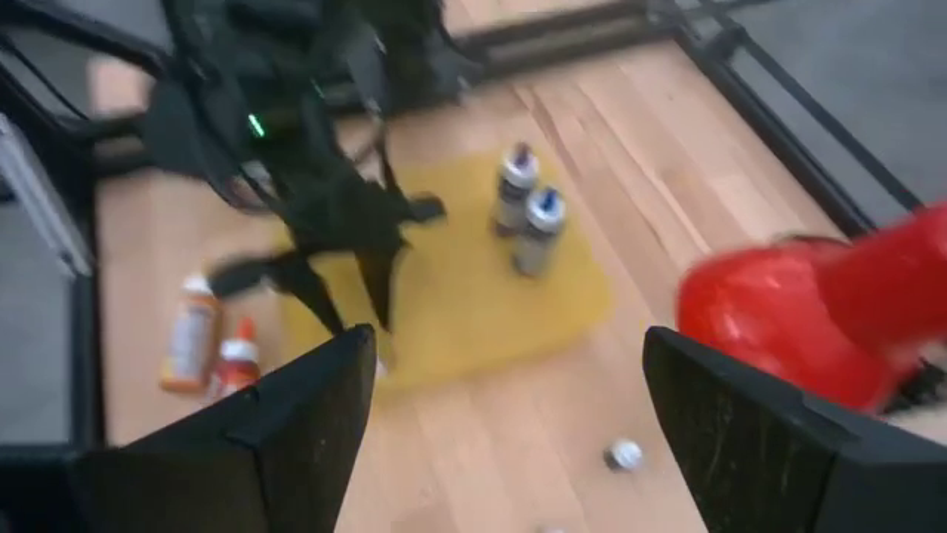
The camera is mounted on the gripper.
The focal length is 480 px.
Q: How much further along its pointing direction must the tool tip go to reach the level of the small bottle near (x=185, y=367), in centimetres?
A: Approx. 23 centimetres.
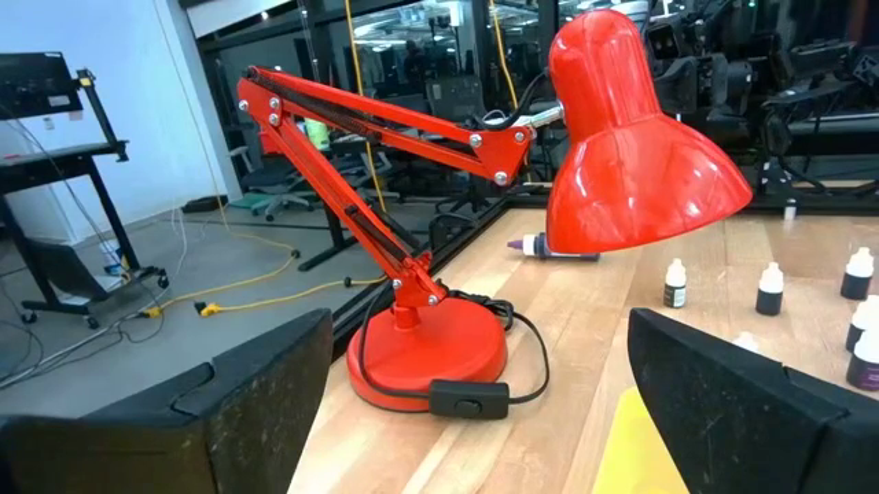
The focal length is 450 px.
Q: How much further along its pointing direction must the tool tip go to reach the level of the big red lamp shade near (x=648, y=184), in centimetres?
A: Approx. 14 centimetres.
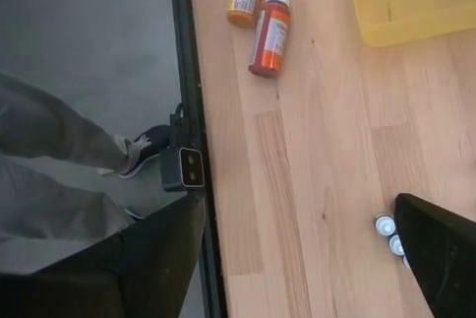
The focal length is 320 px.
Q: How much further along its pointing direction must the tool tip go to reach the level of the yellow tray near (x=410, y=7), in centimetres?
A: Approx. 28 centimetres.
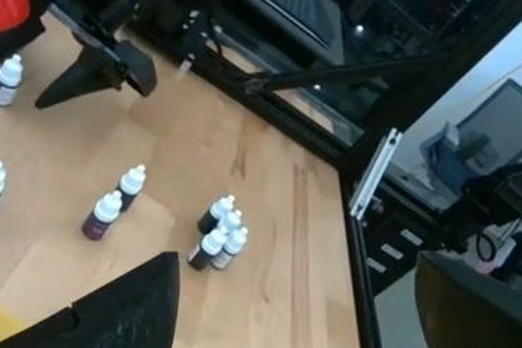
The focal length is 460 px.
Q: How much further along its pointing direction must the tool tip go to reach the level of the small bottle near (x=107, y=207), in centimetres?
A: Approx. 22 centimetres.
